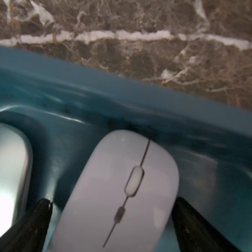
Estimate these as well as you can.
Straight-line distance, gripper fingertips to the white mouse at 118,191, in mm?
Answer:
28
